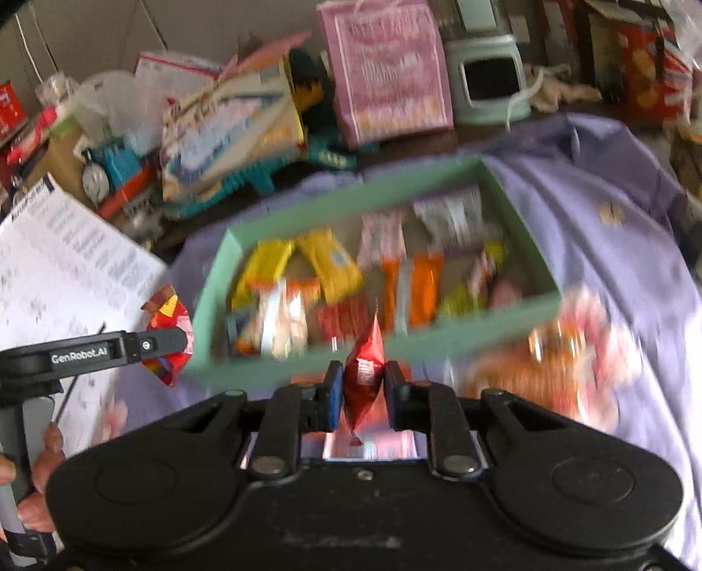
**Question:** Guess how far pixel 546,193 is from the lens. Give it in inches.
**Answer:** I'd estimate 14.9 in.

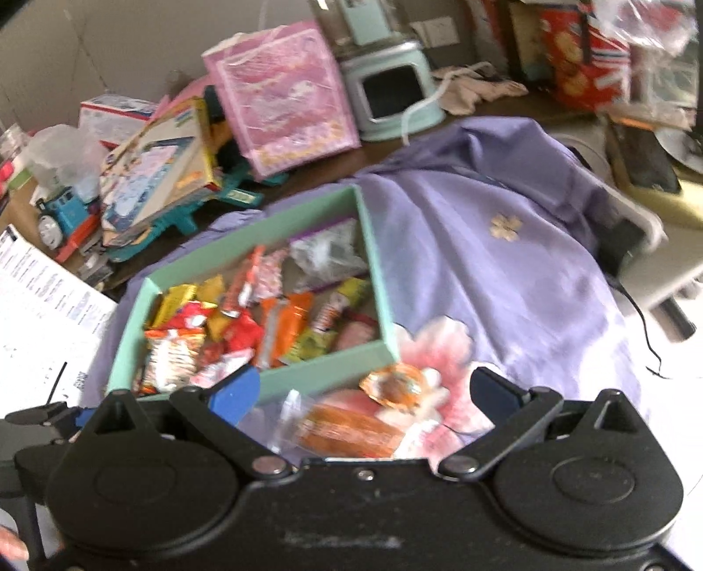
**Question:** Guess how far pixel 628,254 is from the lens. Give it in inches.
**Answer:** I'd estimate 10.7 in.

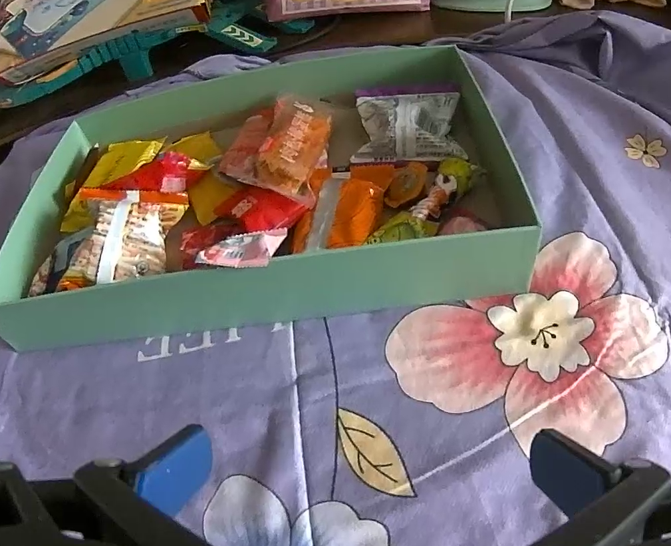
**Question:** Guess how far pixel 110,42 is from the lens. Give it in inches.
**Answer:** I'd estimate 21.5 in.

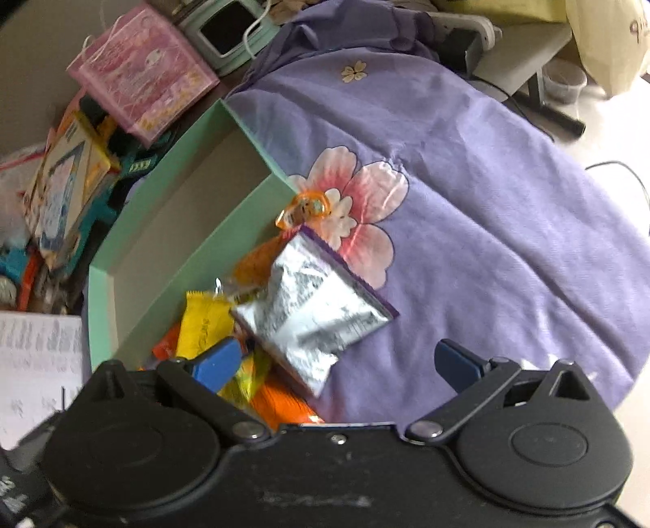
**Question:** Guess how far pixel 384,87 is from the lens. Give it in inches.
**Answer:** I'd estimate 12.2 in.

